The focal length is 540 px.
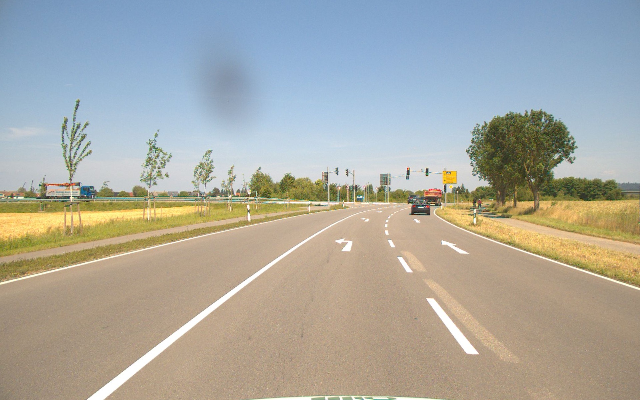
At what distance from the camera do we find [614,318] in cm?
711

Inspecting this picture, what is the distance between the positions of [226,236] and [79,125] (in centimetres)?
1078

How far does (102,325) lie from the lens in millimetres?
6265

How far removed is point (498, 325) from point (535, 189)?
150ft

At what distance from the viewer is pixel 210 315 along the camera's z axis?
22.7 ft

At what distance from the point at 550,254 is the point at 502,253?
4.41 feet

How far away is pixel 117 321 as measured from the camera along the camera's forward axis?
6.50 metres

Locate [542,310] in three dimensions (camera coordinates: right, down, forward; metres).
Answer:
(3.06, 1.53, 7.58)

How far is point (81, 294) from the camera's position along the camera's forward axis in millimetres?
8391

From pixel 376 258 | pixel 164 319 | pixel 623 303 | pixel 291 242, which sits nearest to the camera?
pixel 164 319

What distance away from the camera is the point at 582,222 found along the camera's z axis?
112 feet

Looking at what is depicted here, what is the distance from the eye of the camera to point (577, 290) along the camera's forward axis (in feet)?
30.9

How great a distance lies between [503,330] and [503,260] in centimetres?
773

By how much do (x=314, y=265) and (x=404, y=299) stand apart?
4368 mm

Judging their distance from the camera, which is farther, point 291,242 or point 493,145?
point 493,145

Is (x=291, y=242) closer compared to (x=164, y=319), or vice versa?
(x=164, y=319)

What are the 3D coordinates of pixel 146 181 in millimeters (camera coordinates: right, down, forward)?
(-11866, -938, 35823)

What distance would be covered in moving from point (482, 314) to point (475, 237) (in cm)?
1515

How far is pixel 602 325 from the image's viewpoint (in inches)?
264

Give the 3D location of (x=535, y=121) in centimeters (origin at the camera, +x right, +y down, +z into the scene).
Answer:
(1903, -650, 4865)

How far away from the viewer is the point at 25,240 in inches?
872

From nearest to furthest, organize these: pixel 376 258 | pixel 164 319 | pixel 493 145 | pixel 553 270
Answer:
pixel 164 319 < pixel 553 270 < pixel 376 258 < pixel 493 145

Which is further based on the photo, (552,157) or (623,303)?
(552,157)
